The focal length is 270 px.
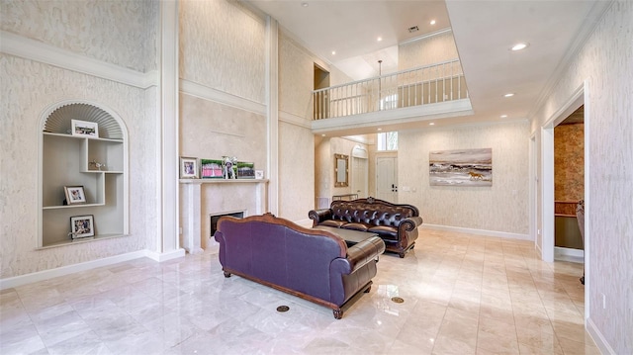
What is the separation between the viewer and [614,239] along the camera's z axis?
1921 mm

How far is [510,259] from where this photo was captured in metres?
4.40

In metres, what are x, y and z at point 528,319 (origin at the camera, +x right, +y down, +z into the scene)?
(1.99, 1.34, 2.53)

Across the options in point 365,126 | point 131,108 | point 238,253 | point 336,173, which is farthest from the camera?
point 336,173

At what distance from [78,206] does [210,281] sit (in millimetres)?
2294

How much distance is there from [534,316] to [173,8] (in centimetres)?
645

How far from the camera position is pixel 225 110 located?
5.48 meters

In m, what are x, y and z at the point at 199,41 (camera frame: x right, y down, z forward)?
(-2.20, -2.56, 5.04)

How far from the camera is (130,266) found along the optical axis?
13.2 feet

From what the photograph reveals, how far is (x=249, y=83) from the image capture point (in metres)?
6.01

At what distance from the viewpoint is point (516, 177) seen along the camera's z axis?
602cm

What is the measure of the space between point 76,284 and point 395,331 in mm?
3805

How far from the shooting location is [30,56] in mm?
3381

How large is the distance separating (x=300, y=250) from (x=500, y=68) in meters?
3.15

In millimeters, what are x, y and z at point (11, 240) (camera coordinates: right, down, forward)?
(-3685, 764, 3246)

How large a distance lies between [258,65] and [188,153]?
2.76 metres

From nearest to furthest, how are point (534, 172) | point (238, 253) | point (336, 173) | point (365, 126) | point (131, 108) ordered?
point (238, 253)
point (131, 108)
point (534, 172)
point (365, 126)
point (336, 173)

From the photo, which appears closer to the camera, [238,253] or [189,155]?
[238,253]

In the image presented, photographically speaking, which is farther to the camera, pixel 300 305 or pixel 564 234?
pixel 564 234

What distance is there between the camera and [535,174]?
503 cm

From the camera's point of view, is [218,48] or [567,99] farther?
[218,48]

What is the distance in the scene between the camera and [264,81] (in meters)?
6.40

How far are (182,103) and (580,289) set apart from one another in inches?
248
